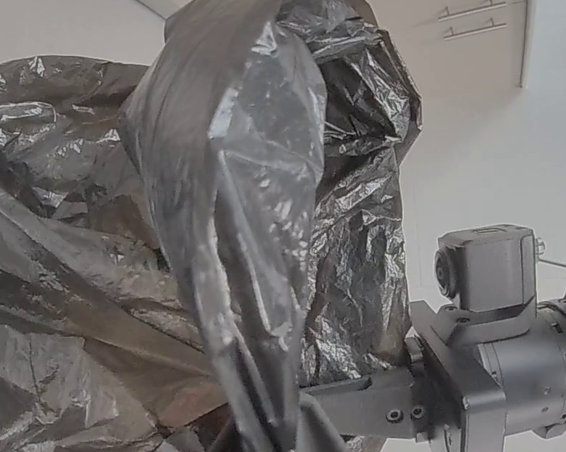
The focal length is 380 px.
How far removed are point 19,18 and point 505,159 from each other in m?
1.21

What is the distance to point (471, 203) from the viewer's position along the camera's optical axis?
1027mm

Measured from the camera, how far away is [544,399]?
0.12 meters

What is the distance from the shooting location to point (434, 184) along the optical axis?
3.567ft

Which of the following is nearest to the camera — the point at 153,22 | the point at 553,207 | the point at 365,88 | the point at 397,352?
the point at 365,88

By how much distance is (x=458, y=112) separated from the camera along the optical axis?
1070mm

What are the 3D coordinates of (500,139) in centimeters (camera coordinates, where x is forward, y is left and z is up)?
(100.2, -64.6, 24.8)

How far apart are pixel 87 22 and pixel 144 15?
0.17m

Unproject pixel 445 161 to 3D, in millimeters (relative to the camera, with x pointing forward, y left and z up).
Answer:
(1078, -492, 192)

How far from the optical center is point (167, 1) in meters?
0.70

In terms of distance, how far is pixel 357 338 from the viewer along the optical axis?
14.9 cm

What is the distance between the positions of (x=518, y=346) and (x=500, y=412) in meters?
0.04

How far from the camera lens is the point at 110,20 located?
65.9cm

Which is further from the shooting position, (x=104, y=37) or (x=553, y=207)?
(x=553, y=207)

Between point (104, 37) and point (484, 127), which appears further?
point (484, 127)

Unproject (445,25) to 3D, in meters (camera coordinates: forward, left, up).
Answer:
(0.735, -0.367, 0.446)

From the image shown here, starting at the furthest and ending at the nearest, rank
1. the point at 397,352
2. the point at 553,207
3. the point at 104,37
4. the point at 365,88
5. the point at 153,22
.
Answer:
1. the point at 553,207
2. the point at 153,22
3. the point at 104,37
4. the point at 397,352
5. the point at 365,88

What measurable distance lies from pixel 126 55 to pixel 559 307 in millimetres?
813

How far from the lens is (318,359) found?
146mm

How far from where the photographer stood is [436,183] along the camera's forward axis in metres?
1.09

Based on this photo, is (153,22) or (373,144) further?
(153,22)

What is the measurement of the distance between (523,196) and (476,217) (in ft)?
0.48

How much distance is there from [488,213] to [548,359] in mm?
1003
